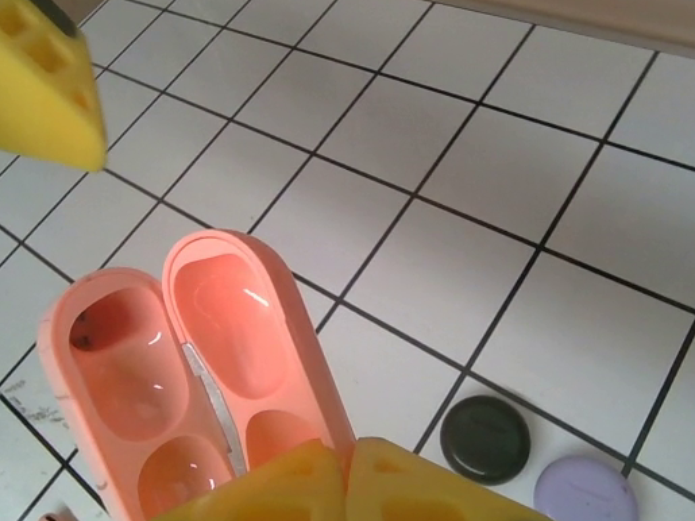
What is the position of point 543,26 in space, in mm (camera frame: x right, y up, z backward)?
(168, 201, -465)

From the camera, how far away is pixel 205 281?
0.09 metres

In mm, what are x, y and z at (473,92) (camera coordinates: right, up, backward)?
(103, 138, -444)

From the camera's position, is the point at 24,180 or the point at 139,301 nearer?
the point at 139,301

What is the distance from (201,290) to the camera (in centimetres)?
9.1

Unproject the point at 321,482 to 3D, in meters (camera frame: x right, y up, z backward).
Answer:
(-0.004, -0.031, -0.074)

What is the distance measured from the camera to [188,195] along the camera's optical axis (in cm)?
46.1

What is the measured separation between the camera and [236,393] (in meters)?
0.09

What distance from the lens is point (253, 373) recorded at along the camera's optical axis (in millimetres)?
93

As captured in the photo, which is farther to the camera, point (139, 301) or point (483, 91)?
point (483, 91)

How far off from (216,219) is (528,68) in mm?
285

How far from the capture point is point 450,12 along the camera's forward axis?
0.50 metres

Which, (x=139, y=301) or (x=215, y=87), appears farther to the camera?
(x=215, y=87)

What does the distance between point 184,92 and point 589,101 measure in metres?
0.37

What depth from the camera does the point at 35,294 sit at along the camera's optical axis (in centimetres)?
44.6

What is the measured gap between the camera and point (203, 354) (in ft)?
0.30

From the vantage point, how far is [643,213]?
357 mm

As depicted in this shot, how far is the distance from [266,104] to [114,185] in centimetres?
16.0

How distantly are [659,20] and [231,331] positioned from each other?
0.48m

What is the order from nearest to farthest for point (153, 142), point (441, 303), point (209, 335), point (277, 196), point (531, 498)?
point (209, 335)
point (531, 498)
point (441, 303)
point (277, 196)
point (153, 142)

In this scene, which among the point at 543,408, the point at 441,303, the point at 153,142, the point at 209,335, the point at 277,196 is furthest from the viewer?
the point at 153,142

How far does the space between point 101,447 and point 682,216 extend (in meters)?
0.37

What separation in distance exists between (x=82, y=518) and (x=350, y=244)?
0.26 metres
